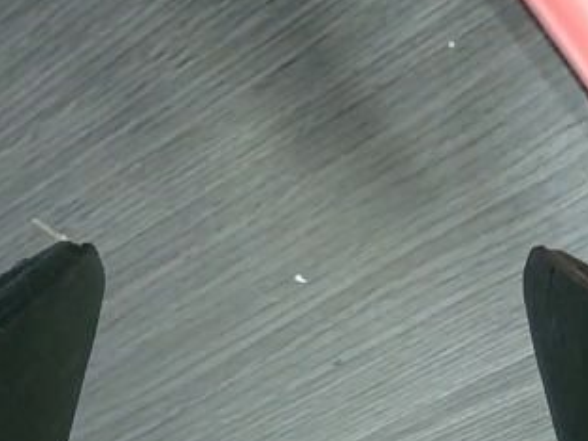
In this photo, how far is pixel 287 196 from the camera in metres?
0.19

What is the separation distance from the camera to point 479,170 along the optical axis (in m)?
0.18

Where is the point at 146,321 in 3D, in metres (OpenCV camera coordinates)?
(-0.041, 0.028, 0.210)

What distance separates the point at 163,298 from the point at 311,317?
0.04m

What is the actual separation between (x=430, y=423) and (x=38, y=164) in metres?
0.13

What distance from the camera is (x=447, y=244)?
0.19m

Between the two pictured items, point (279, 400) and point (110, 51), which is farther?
point (279, 400)

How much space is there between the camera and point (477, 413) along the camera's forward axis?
214 millimetres

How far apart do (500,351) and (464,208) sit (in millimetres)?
45

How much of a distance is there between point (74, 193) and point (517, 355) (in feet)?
0.42

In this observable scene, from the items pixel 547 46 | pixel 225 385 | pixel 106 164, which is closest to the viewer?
pixel 547 46

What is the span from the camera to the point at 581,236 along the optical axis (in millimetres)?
186

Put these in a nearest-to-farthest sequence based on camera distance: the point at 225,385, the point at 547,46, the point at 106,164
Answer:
the point at 547,46 < the point at 106,164 < the point at 225,385

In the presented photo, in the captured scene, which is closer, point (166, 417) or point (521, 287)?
point (521, 287)

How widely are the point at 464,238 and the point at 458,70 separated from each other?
45 millimetres

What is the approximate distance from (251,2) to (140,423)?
13.1cm

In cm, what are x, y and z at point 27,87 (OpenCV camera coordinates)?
(-6.5, -3.3, 18.2)

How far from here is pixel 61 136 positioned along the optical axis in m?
0.19

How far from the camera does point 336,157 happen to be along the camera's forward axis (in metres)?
0.18

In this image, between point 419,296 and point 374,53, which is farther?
point 419,296

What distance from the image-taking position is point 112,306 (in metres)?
0.21

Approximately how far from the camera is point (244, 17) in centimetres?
16.9

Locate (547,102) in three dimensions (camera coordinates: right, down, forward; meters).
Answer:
(0.060, -0.028, 0.171)
